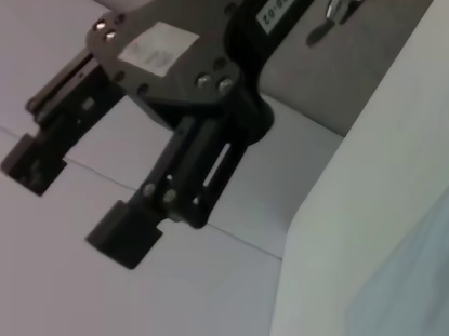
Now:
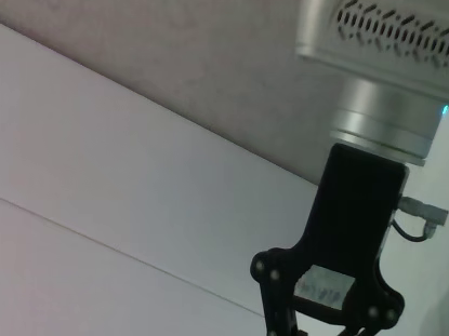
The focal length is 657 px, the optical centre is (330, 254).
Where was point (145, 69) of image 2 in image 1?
out of view
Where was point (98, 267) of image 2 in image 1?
[81, 191]
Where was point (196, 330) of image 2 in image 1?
[183, 257]
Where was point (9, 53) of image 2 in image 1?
out of view
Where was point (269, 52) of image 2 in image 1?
out of view
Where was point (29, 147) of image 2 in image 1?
[6, 65]
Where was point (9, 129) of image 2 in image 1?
out of view
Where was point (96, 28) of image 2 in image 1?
out of view
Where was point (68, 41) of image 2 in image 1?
out of view
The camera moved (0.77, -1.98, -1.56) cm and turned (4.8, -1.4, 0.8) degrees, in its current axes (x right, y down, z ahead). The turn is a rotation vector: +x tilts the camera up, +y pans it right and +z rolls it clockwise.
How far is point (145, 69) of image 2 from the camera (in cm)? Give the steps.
Same point in image 1: out of view, so can't triangulate
Depth ~ 105.6 cm
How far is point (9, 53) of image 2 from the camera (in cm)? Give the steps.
Same point in image 1: out of view, so can't triangulate
Depth ~ 97.9 cm
